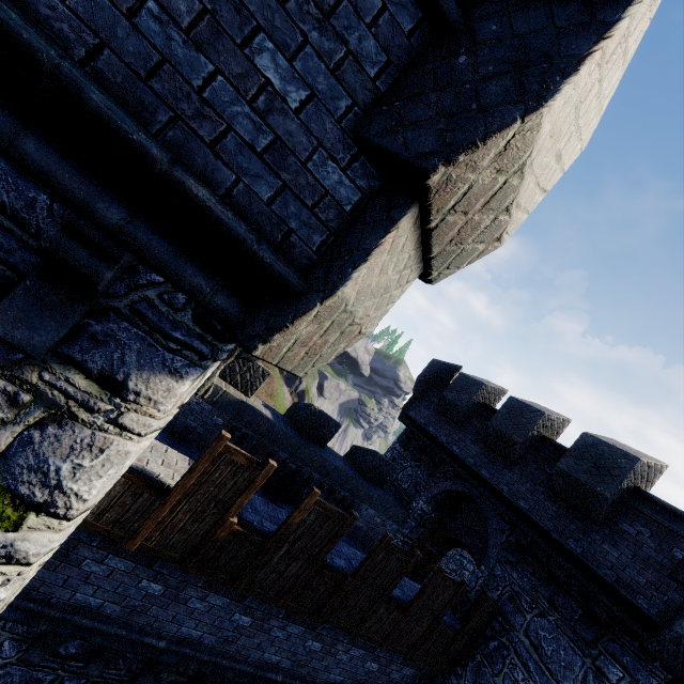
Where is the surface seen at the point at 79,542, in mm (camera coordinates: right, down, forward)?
(-3947, 3014, 5145)

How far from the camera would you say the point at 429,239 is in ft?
7.62

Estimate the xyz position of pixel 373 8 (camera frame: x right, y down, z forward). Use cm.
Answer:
(17, -179, 184)

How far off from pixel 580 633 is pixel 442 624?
2.87 m

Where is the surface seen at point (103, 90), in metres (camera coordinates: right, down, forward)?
(-1.06, -1.12, 1.52)

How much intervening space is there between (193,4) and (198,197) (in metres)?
0.85

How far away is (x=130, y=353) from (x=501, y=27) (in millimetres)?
2920

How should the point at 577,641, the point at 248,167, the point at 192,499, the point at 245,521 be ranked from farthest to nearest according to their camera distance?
the point at 577,641 → the point at 245,521 → the point at 192,499 → the point at 248,167

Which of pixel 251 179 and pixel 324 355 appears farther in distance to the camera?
pixel 324 355

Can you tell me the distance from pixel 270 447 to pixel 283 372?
170ft

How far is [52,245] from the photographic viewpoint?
1720 millimetres

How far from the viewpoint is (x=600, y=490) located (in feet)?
26.4

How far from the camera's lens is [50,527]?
2.44m

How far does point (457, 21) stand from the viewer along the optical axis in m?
1.91

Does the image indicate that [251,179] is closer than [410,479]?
Yes

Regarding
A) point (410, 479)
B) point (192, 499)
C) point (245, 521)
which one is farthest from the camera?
point (410, 479)

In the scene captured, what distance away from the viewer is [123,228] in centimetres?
175

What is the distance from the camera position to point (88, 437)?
7.56 ft

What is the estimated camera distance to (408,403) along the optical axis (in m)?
15.4

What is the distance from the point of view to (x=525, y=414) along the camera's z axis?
10578 mm

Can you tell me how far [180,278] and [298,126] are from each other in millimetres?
1048

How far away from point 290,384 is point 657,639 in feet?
181

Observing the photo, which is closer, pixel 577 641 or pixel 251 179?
pixel 251 179
